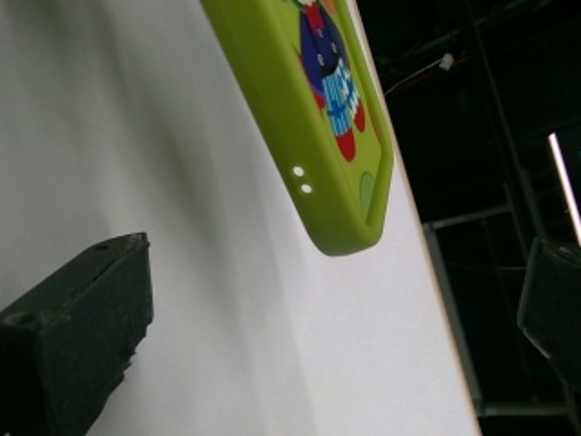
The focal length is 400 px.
[request] Estimate the camera's range to pixel [571, 331]. (in mm) No need to be exact. Answer in JSON.
[reply] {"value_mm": 75}
[request] What depth would a depth sensor at the camera report for pixel [51, 280], in mm? No need to be exact. Answer in JSON.
[reply] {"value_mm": 65}
[request] What distance is pixel [385, 286] from the camera at, in mm? No need to be exact. Answer in JSON.
[reply] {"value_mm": 302}
[request] Find the depth of pixel [318, 327]. (in mm) No need to be exact. Answer in JSON.
[reply] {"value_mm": 209}
[request] How far from pixel [571, 331] is pixel [434, 71], in mm? No need to be exact. Answer in JSON.
[reply] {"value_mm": 1511}
